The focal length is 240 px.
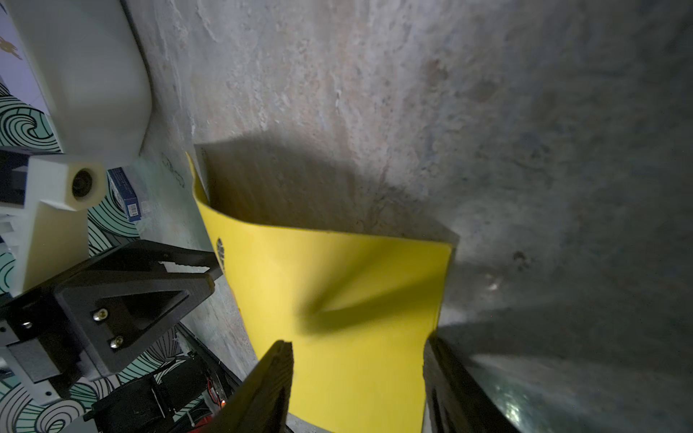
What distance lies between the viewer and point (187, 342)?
1.583 feet

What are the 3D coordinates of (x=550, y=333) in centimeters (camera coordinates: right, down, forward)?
(5.6, 3.1, 6.8)

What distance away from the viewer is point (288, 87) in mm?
100

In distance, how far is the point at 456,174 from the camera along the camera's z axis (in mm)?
70

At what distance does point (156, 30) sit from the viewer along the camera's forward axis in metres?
0.155

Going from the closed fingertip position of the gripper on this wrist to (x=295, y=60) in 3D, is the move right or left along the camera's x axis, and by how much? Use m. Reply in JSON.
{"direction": "left", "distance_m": 0.023}

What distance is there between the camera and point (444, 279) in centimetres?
8.3

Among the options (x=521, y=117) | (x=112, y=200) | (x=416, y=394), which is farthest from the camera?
(x=112, y=200)

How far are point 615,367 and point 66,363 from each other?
0.886 feet

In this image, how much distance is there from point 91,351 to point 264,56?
0.206m

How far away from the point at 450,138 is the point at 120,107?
0.260 m

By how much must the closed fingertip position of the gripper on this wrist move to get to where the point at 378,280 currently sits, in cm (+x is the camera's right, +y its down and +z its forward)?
(0.9, -2.6, 0.2)

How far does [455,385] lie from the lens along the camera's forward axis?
0.073 meters

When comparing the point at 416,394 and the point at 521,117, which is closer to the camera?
the point at 521,117

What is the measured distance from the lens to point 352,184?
0.095 meters

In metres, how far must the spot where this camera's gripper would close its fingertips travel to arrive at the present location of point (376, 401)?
0.053

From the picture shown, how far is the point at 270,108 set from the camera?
0.110 meters

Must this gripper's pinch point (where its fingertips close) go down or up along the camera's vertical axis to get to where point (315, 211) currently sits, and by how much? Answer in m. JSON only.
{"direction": "up", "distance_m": 0.052}

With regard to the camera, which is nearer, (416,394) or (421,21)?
(421,21)

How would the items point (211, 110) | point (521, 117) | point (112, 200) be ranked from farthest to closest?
point (112, 200) > point (211, 110) > point (521, 117)

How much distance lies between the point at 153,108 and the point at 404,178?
23.2cm

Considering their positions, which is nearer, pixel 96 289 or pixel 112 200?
pixel 96 289

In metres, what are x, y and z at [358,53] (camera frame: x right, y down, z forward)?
(0.002, -0.047, 0.077)

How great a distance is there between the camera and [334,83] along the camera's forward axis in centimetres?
8.6

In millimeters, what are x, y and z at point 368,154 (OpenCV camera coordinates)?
(5, -20, 86)

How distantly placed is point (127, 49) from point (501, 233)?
0.904ft
